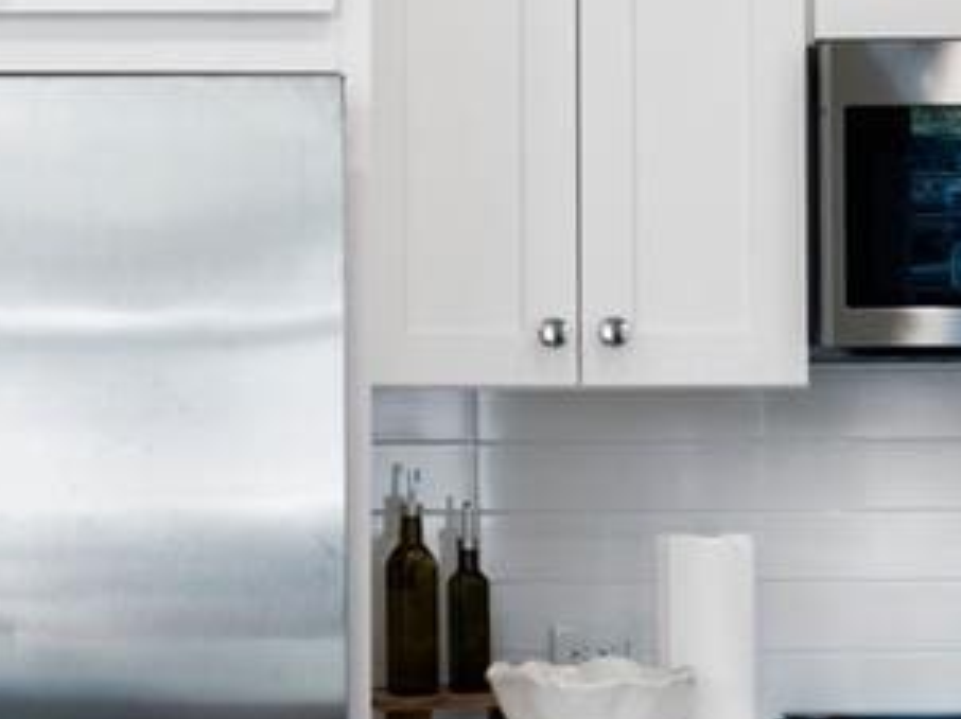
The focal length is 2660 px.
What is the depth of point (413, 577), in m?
3.602
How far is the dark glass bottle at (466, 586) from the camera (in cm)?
362.9
